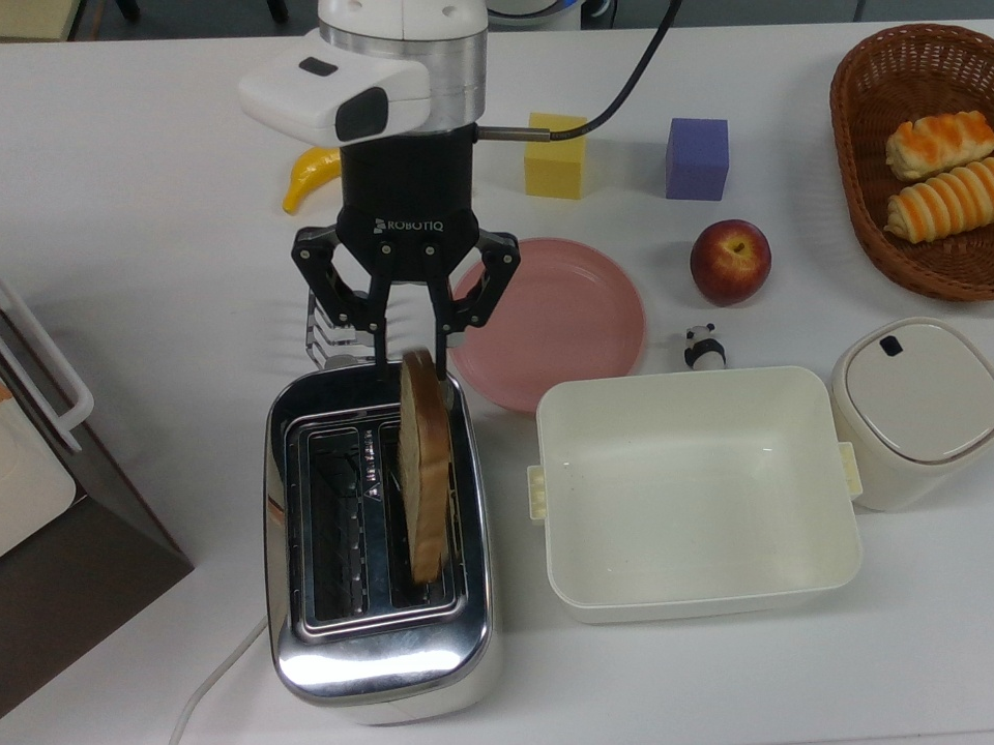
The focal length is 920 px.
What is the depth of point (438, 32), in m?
0.462
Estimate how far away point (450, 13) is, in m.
0.454
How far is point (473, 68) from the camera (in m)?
0.481
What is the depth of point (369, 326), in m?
0.576
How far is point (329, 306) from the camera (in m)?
0.565
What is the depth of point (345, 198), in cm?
52.4
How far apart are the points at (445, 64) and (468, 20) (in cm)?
2.5
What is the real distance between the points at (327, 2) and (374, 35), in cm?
3.2
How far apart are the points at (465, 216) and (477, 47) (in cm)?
10.4
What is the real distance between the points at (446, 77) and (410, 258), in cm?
12.4
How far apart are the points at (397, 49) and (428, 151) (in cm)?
5.8
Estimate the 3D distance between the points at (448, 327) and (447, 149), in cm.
12.7
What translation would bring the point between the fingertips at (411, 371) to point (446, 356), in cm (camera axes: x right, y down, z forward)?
2.5, -1.0, -1.1
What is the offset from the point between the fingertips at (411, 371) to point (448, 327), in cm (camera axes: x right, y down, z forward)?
3.0, -2.8, -3.0
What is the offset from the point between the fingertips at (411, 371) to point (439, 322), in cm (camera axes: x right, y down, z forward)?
2.4, -3.1, -3.4
